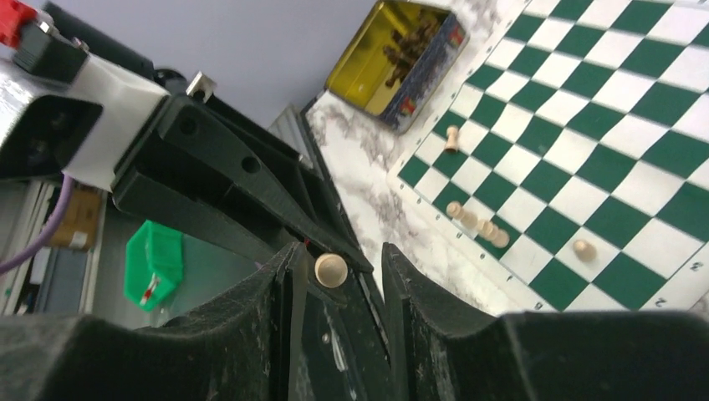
Q: Are the gripper fingertips closer than 12 millimetres to the pawn at (331, 265)? Write 1 for yes and 0 for no.
A: 0
Q: how far forward along the gripper's axis is the green-and-white checkered board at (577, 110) relative to the finger tips
[millimetres] Leave out the unit.
A: 227
Q: If I wanted my jaws lined up with the green-and-white checkered board, how far would I slide sideways (millimetres)? Leave out the unit. Count right as positive.
A: +231
